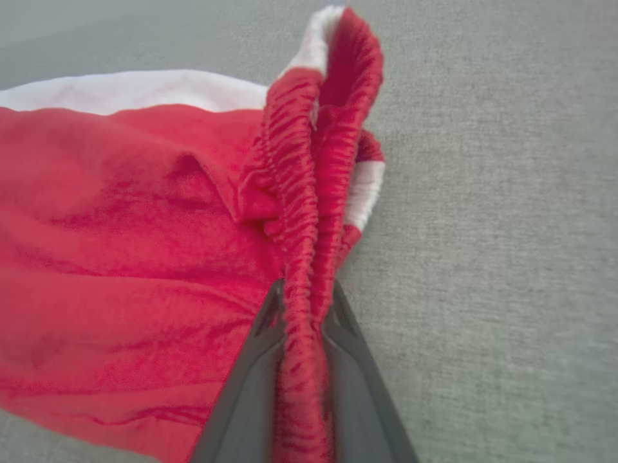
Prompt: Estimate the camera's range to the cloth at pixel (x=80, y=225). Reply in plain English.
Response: The depth of the cloth at pixel (x=80, y=225) is 12.1 cm.

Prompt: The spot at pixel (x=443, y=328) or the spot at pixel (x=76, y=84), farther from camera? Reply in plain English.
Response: Of the spot at pixel (x=443, y=328) and the spot at pixel (x=76, y=84), the one farther from the camera is the spot at pixel (x=76, y=84).

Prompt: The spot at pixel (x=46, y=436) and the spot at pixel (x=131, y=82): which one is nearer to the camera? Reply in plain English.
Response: The spot at pixel (x=46, y=436) and the spot at pixel (x=131, y=82) differ in depth, and the closer of them is the spot at pixel (x=46, y=436).

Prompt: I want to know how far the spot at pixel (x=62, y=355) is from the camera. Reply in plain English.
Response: The spot at pixel (x=62, y=355) has a depth from the camera of 10.0 cm.

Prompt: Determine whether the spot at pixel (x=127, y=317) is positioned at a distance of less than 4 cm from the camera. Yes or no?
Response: No.

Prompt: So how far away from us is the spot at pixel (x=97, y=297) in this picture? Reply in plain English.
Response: The spot at pixel (x=97, y=297) sits 10.3 cm from the camera.

